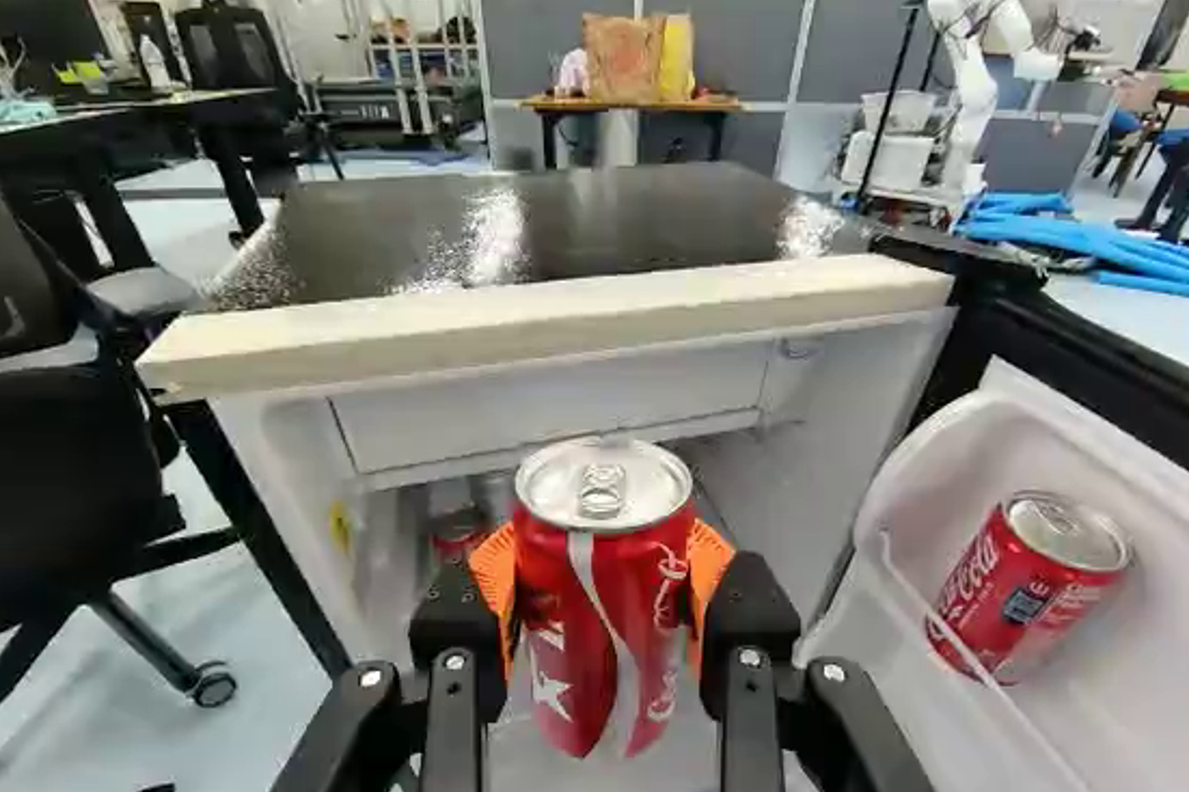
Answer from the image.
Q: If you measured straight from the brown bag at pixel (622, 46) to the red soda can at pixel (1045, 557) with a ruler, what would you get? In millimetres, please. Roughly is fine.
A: around 2570 mm
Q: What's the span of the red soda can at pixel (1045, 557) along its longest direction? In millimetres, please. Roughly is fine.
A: around 88 mm
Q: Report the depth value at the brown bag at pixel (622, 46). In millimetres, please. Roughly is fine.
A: around 2119 mm
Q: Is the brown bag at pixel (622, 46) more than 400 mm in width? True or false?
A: false
